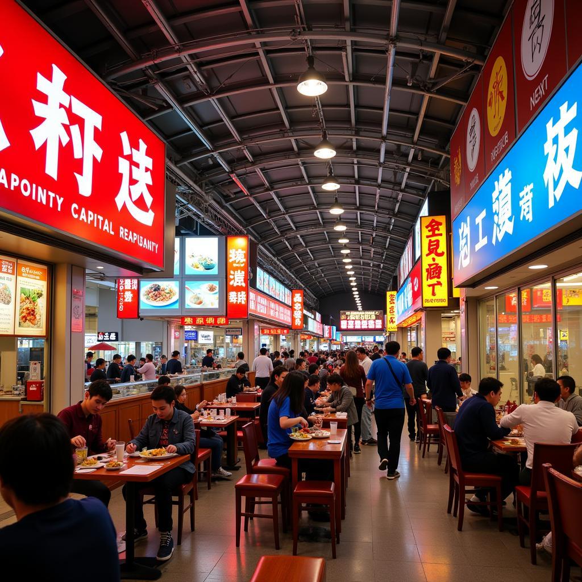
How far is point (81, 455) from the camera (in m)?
4.695
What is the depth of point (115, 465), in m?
4.492
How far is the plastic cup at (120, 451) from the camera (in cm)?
475.4
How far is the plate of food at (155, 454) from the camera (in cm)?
491.8
